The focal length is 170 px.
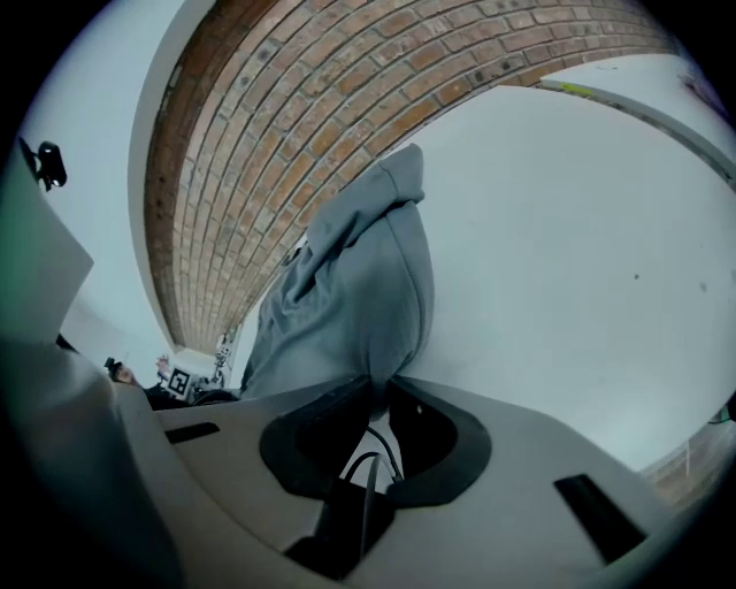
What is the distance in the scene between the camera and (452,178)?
7.51 inches

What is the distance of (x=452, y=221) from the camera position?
6.59 inches

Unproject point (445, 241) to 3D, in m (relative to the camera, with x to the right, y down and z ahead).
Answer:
(0.069, -0.054, 0.165)

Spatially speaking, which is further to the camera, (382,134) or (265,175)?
(265,175)

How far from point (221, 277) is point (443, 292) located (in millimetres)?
1079

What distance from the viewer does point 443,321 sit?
13.6cm

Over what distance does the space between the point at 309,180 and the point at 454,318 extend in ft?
1.900

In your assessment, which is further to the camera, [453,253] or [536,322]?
[453,253]

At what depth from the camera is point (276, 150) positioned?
0.378 metres

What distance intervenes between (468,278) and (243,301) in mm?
1210

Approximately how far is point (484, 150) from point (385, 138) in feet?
1.181

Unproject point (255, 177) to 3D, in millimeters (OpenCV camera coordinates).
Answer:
(-389, -372, 428)

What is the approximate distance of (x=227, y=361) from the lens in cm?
97.5

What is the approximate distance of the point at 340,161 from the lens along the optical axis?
0.440 metres

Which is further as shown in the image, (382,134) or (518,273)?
(382,134)

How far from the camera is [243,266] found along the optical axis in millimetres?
712

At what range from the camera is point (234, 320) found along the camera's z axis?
1.094m

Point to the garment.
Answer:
(345,287)
